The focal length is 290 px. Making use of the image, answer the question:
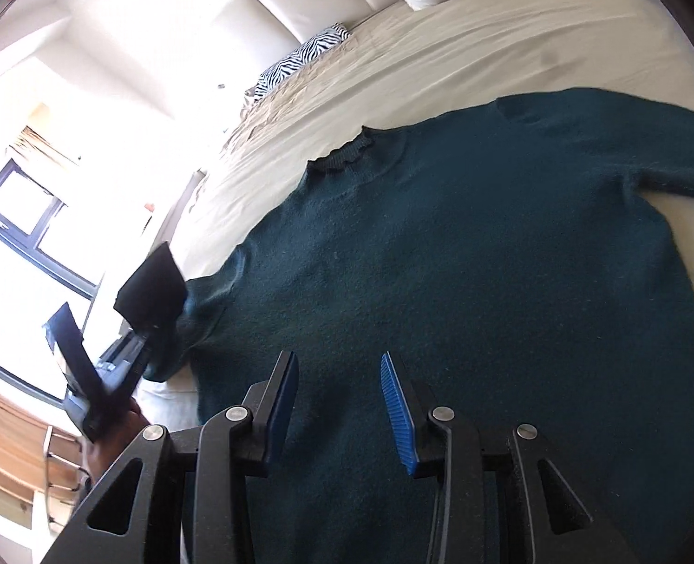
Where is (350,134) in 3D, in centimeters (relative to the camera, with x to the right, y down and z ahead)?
(0.6, -24.1, 42.6)

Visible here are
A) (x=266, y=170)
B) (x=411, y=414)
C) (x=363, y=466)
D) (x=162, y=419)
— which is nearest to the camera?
(x=411, y=414)

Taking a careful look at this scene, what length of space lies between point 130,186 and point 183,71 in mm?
1001

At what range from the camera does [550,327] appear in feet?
0.480

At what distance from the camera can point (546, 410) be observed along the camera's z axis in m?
0.127

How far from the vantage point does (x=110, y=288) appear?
1693 mm

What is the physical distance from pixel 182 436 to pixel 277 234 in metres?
0.344

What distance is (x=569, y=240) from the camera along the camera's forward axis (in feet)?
0.516

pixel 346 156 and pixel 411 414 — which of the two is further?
pixel 346 156

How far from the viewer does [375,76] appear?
0.513 meters

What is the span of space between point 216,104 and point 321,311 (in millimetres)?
2089

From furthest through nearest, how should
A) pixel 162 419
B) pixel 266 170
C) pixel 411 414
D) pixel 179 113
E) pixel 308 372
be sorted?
pixel 179 113 → pixel 266 170 → pixel 162 419 → pixel 308 372 → pixel 411 414

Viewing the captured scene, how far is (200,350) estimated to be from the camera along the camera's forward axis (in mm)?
338

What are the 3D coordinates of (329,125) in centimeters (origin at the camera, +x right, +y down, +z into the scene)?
(-3.3, -30.5, 50.0)

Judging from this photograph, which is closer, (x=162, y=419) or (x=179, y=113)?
(x=162, y=419)

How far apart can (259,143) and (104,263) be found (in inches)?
82.91

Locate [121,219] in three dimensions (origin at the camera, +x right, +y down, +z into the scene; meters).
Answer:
(-1.963, -0.557, 1.891)

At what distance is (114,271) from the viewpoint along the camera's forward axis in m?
1.794

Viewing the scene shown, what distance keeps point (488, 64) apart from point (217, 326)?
56.1 centimetres

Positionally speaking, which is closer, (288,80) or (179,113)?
(288,80)

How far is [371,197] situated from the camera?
0.303 meters

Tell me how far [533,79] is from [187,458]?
0.461 meters

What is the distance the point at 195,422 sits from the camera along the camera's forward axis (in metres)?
0.320
